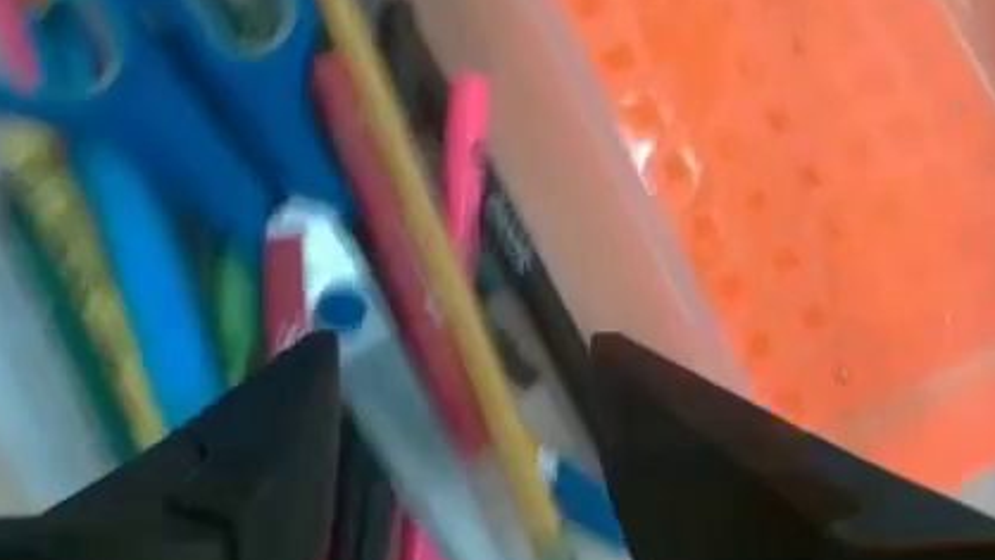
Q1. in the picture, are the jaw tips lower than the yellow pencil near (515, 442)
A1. no

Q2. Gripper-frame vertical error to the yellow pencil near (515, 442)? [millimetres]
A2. 37 millimetres down

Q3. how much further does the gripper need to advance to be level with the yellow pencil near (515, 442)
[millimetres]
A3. 33 millimetres

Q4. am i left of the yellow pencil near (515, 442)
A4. yes

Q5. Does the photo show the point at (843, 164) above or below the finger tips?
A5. above

